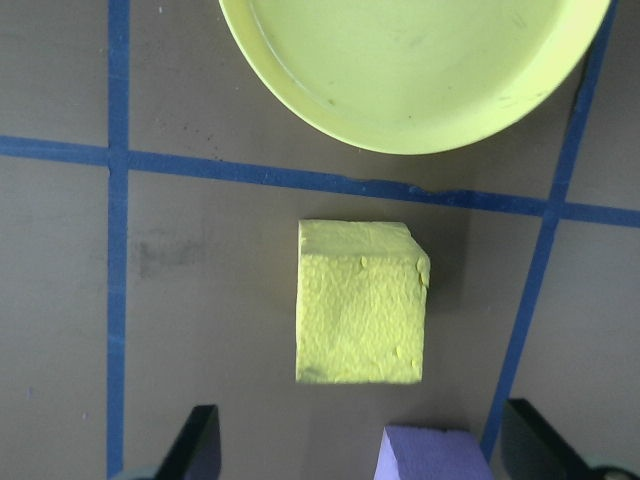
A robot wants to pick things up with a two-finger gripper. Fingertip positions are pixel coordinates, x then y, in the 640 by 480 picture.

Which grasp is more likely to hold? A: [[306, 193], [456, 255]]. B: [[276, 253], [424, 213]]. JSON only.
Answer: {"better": "B", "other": "slips"}

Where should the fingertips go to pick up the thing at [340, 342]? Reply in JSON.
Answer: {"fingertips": [[273, 292], [431, 296]]}

